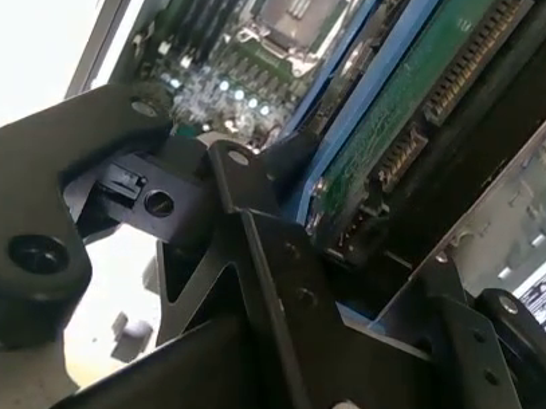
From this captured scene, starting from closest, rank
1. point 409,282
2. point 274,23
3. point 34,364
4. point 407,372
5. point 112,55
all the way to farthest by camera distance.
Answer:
point 34,364 → point 407,372 → point 409,282 → point 112,55 → point 274,23

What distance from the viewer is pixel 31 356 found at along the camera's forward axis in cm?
7.0

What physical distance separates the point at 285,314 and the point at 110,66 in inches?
11.45

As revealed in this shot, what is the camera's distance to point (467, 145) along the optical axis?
0.10 metres

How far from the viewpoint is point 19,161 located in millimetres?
84

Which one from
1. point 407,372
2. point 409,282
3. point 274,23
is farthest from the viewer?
point 274,23

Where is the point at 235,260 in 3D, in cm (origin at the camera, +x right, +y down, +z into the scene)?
(-0.6, 0.9, 9.1)

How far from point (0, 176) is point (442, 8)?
0.292 feet

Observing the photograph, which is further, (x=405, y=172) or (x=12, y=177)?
(x=405, y=172)

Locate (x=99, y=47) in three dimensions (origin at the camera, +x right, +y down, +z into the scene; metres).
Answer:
(-0.103, -0.094, 0.324)

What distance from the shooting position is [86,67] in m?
0.33

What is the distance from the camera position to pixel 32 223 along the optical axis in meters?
0.07

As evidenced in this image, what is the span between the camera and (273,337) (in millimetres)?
74

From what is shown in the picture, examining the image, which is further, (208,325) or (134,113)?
(134,113)

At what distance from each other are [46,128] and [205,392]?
5.3 cm

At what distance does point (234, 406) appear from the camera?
0.07 meters

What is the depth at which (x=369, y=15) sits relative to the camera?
0.532 feet

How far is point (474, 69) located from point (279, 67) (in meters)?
0.39

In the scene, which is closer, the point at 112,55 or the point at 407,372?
the point at 407,372

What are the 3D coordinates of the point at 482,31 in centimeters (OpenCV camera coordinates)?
(3.9, -3.2, 9.5)

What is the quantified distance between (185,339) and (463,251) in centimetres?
44.9

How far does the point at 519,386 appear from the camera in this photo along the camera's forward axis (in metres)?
0.11

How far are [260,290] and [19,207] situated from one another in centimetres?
3.6
